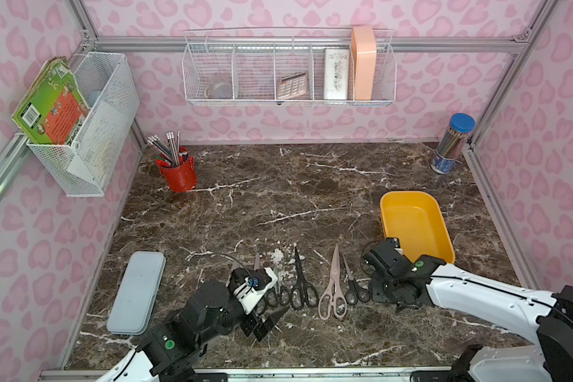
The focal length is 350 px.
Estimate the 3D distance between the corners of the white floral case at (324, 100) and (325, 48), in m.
0.137
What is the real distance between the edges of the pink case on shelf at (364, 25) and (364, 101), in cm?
18.7
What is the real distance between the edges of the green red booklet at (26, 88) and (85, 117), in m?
0.163
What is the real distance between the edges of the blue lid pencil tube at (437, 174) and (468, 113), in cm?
21.7
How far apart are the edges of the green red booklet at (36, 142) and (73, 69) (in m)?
0.185
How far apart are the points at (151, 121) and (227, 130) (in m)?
0.263
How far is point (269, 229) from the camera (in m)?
1.011
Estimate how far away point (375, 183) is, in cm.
111.5
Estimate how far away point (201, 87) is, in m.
1.011
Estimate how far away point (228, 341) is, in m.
0.823
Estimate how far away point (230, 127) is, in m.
1.236
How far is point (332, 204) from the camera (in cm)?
106.7
